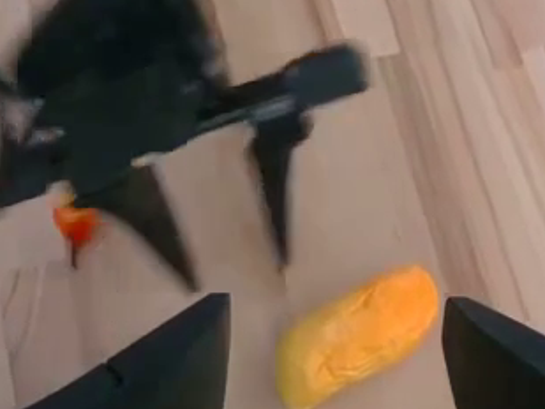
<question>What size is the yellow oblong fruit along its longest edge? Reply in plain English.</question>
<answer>Probably 112 millimeters.</answer>
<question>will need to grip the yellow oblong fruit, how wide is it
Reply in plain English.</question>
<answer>roughly 49 millimeters</answer>
